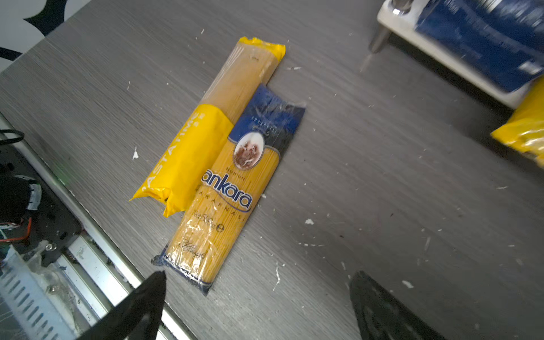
Input: width of the navy ankara bag near (235, 182)? I need it in cm.
Output: 8.1cm.
Input: Looking at this picture, how long is the navy ankara bag near (235, 182)? I need it in cm.
Output: 25.6cm.
